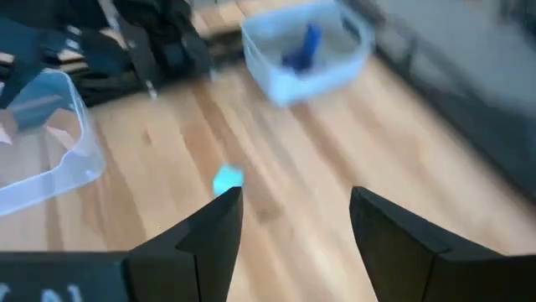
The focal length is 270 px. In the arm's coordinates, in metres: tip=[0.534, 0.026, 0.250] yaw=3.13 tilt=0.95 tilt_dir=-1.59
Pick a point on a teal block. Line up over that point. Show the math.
Teal block: at (229, 176)
Where the gripper would land: (277, 288)
Gap right in the picture ≈ -0.061 m
Gap up in the picture ≈ 0.126 m
Picture right, in the arm's axes = (cos(yaw), sin(yaw)) = (cos(3.13), sin(3.13)) = (-1.000, 0.012)
Picture up, in the arm's axes = (-sin(yaw), cos(yaw)) = (-0.012, -1.000)
Move = gap right × picture right + gap up × picture up = -0.061 × (-1.000, 0.012) + 0.126 × (-0.012, -1.000) = (0.059, -0.127) m
New position = tip + move = (0.534, 0.026) + (0.059, -0.127) = (0.593, -0.101) m
Distance to move = √(0.059² + (-0.127)²) = 0.140 m
Lined up already (within 0.02 m)? 0.140 ≥ 0.02, so no
